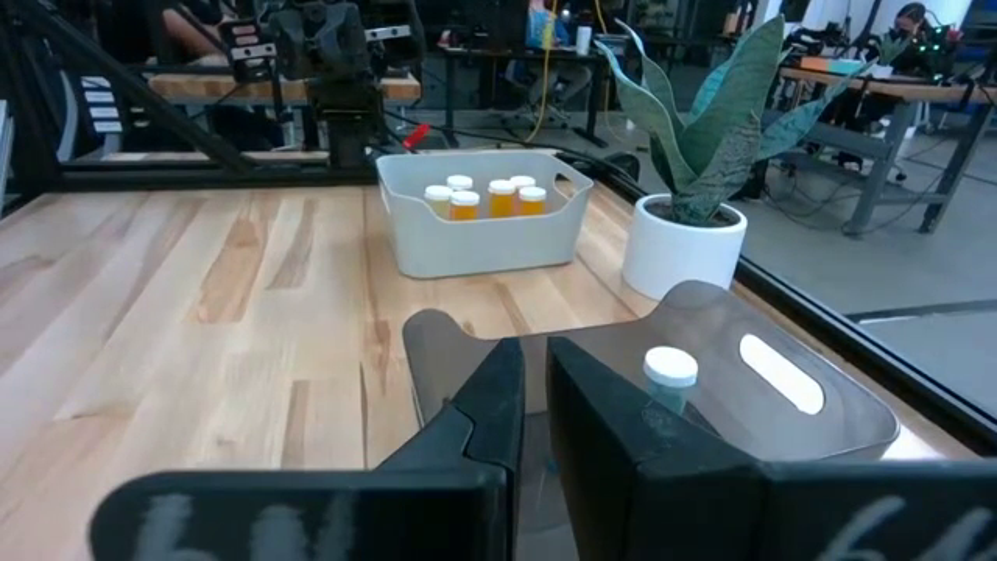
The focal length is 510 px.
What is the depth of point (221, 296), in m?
0.420
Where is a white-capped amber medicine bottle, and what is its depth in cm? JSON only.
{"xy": [465, 200], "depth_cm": 48.0}
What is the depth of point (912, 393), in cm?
34.3
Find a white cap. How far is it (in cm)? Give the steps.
Location: (670, 365)
Edge pixels: (644, 366), (697, 366)
Apparent size = 697 - 644 = 53 px
True size ~ 2.7 cm
Distance = focal length * true size / apparent size = 510 * 2.7 / 53 = 26.0 cm
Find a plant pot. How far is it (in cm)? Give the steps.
Location: (676, 251)
Edge pixels: (627, 240), (738, 260)
Apparent size = sqrt((738 - 627)**2 + (260 - 240)**2) = 113 px
True size ~ 9.5 cm
Distance = focal length * true size / apparent size = 510 * 9.5 / 113 = 42.9 cm
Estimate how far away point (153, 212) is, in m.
0.574
